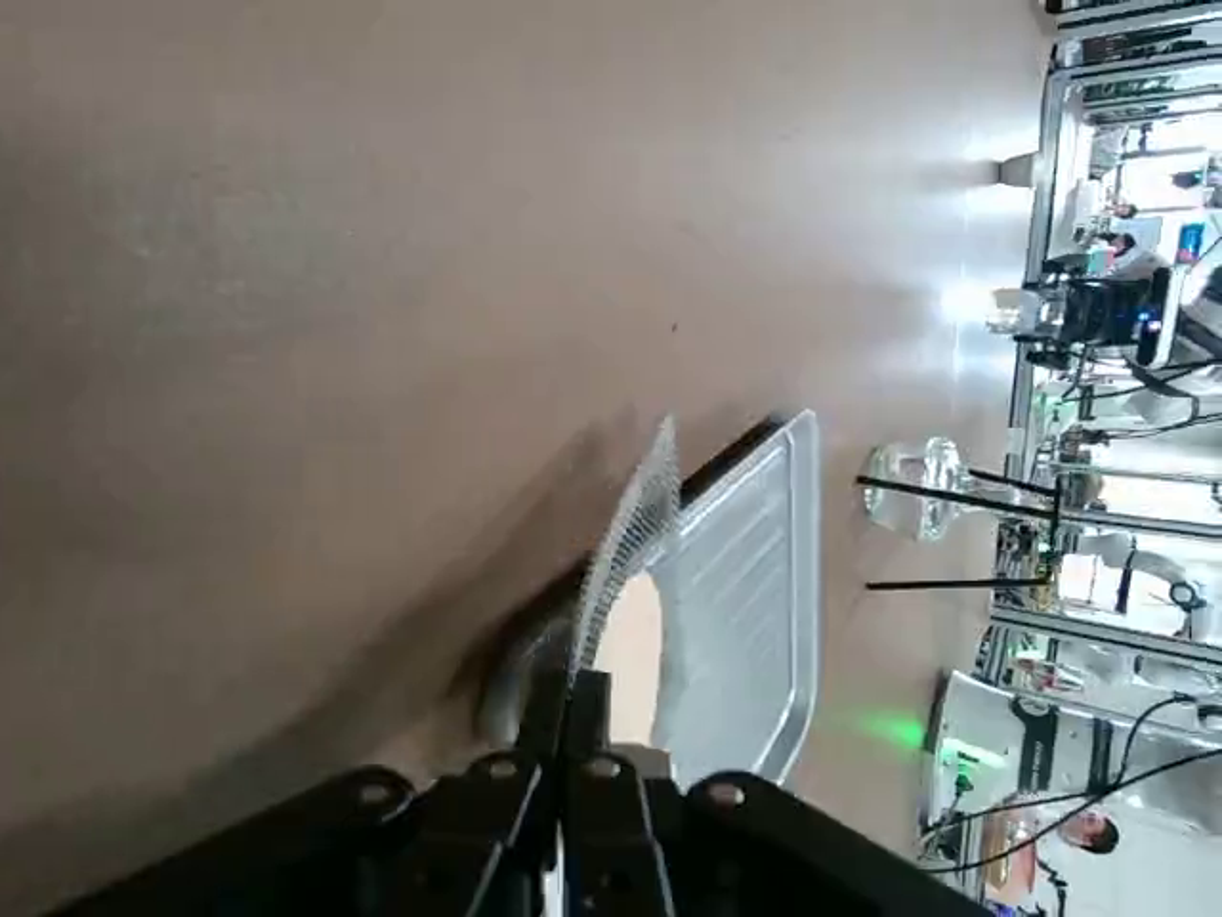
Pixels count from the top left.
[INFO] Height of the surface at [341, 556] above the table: 0.0 cm
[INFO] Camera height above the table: 12.6 cm
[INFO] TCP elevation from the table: 4.3 cm
